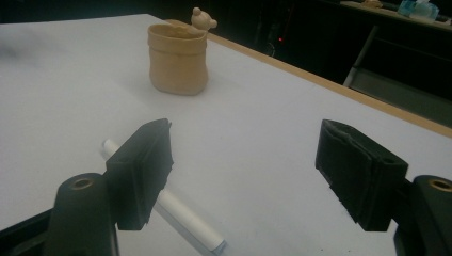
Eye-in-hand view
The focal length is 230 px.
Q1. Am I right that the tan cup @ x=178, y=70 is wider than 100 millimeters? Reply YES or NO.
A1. NO.

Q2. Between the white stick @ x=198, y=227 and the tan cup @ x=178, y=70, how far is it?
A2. 207 millimeters.

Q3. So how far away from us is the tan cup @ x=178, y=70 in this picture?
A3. 303 millimeters.

